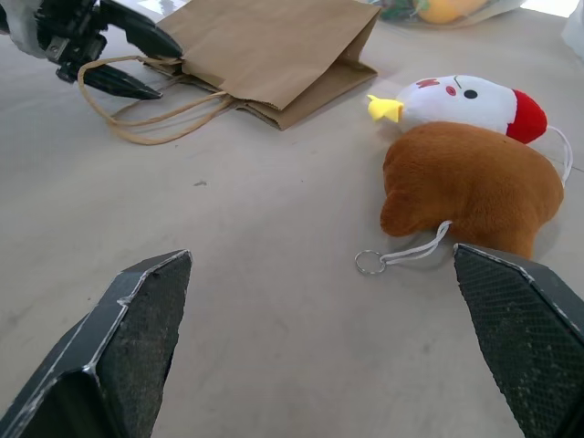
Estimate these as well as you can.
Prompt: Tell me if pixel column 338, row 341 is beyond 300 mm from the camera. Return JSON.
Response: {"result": false}

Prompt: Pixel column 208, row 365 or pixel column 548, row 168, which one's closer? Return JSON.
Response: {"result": "pixel column 208, row 365"}

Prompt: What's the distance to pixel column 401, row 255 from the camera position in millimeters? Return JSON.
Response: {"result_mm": 203}

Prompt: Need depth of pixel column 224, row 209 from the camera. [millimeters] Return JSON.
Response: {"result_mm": 231}

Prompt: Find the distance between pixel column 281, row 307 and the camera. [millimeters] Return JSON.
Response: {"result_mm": 182}

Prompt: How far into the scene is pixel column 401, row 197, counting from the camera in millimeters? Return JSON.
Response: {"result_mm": 195}

